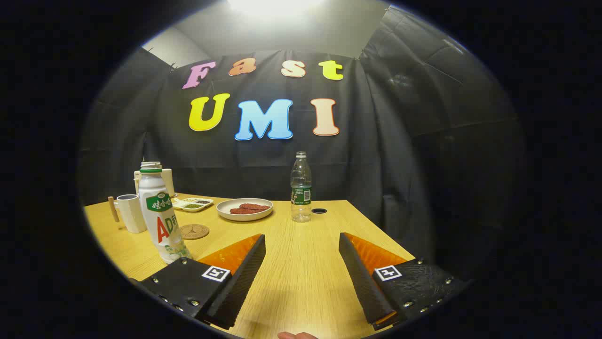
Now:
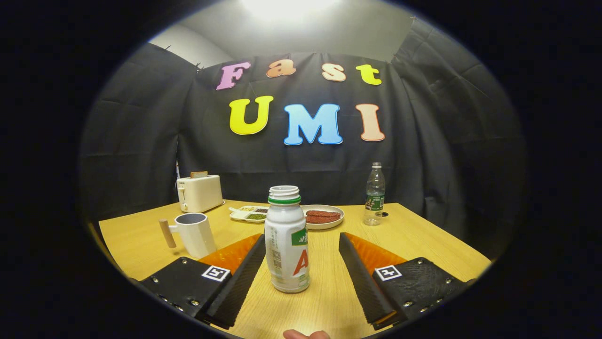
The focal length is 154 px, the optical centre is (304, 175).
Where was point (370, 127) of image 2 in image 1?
[324, 121]
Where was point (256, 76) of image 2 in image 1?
[219, 74]
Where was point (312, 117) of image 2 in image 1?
[264, 112]
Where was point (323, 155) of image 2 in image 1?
[273, 150]
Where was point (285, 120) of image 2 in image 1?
[238, 116]
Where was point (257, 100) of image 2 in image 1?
[215, 97]
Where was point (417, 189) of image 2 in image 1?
[374, 186]
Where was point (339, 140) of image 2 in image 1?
[289, 135]
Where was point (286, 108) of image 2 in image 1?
[240, 104]
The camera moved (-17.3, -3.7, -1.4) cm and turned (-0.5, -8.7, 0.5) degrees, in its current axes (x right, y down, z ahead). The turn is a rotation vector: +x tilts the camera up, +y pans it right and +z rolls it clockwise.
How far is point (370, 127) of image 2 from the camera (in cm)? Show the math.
Match in image 1: (324, 121)
Lens distortion: too large to triangulate
Depth ≈ 88.0 cm
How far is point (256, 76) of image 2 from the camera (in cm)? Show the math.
Match in image 1: (219, 74)
Lens distortion: too large to triangulate
Depth ≈ 91.5 cm
